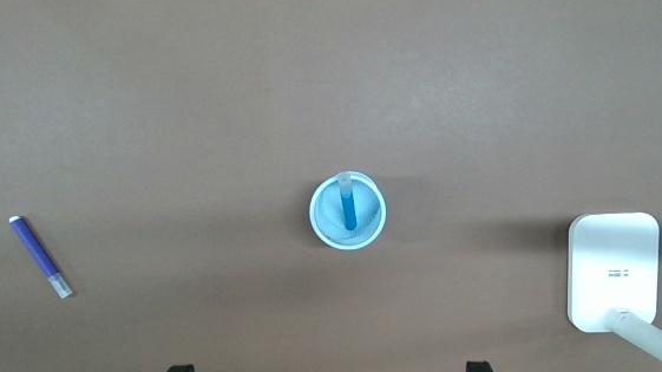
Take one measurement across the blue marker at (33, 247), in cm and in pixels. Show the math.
Physical size ≈ 13.2 cm
Edge pixels: (13, 216), (66, 295)
Apparent size = sqrt((66 - 13)^2 + (295 - 216)^2) = 95 px
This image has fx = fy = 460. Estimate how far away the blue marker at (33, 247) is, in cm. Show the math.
Distance = focal length * physical size / apparent size = 460 * 13.2 / 95 = 63.9 cm
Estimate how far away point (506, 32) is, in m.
0.604
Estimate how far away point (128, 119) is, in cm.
62.3
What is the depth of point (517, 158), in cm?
62.5
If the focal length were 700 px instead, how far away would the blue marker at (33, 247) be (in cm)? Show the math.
Distance = focal length * physical size / apparent size = 700 * 13.2 / 95 = 97.3 cm
